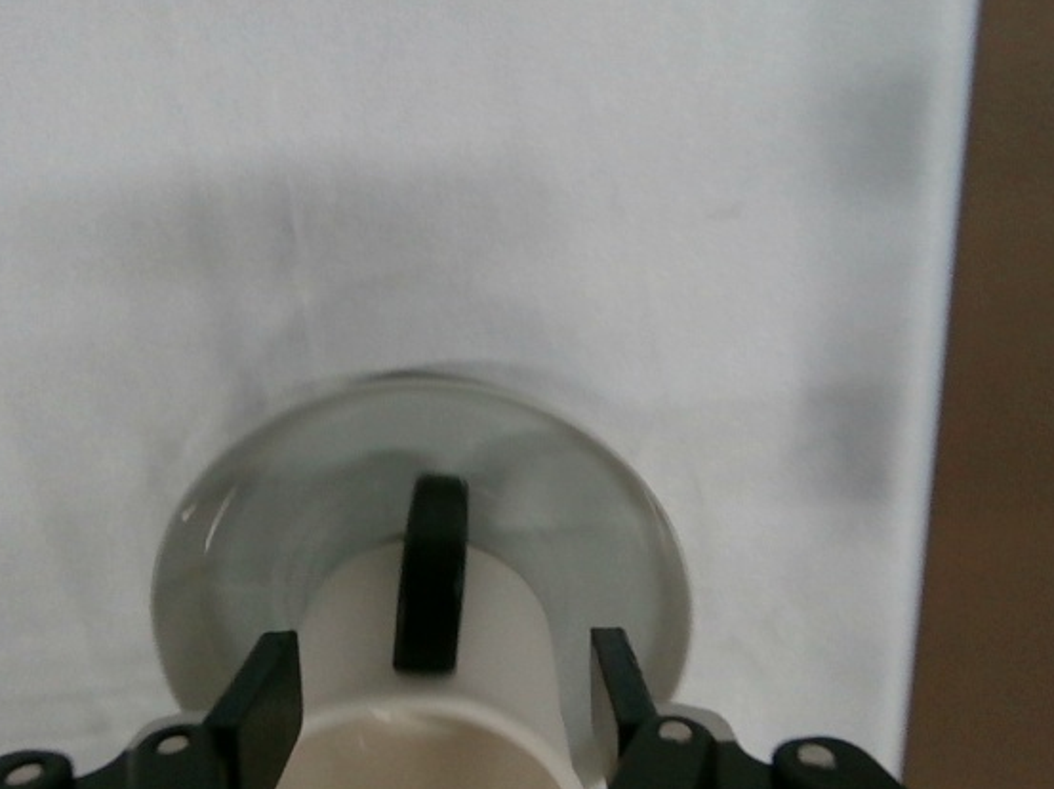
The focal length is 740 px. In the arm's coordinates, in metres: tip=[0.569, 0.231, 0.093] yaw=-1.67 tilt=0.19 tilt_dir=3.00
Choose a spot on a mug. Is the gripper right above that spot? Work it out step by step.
Mug: at (488, 692)
Where the gripper would land: (448, 614)
Gap right in the image ≈ 0.010 m
Gap up in the image ≈ -0.025 m
Image right, in the arm's axes = (cos(yaw), sin(yaw)) = (cos(-1.67), sin(-1.67)) = (-0.099, -0.995)
Image up, in the arm's axes = (-sin(yaw), cos(yaw)) = (0.995, -0.099)
Move = gap right * image right + gap up * image up = 0.010 * (-0.099, -0.995) + (-0.025) * (0.995, -0.099) = (-0.026, -0.007) m
Target = tip + move = (0.569, 0.231) + (-0.026, -0.007) = (0.543, 0.224) m
Length of the move = sqrt((-0.026)^2 + (-0.007)^2) = 0.027 m
Lined up (within 0.02 m)? 0.027 >= 0.02, so no
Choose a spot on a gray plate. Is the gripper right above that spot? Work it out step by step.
Gray plate: at (260, 523)
Where the gripper would land: (448, 614)
Gap right in the image ≈ -0.066 m
Gap up in the image ≈ -0.010 m (measured parallel to the ground, though from here the point appears above the landing spot)
Image right, in the arm's axes = (cos(yaw), sin(yaw)) = (cos(-1.67), sin(-1.67)) = (-0.099, -0.995)
Image up, in the arm's axes = (-sin(yaw), cos(yaw)) = (0.995, -0.099)
Move = gap right * image right + gap up * image up = -0.066 * (-0.099, -0.995) + (-0.010) * (0.995, -0.099) = (-0.003, 0.067) m
Target = tip + move = (0.569, 0.231) + (-0.003, 0.067) = (0.566, 0.298) m
Length of the move = sqrt((-0.003)^2 + 0.067^2) = 0.067 m
Lined up (within 0.02 m)? 0.067 >= 0.02, so no
